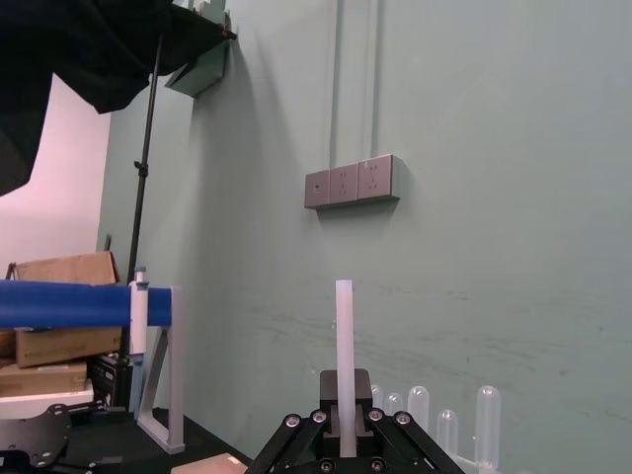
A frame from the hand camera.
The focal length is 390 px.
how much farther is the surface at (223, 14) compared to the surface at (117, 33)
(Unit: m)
Close to 0.23 metres.

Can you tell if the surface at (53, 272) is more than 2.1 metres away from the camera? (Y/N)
N

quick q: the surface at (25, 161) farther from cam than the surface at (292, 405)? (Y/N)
Y

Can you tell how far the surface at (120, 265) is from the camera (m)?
Roughly 2.08 metres from the viewpoint.

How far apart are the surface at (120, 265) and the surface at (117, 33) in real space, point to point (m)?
My estimate is 1.26 metres.

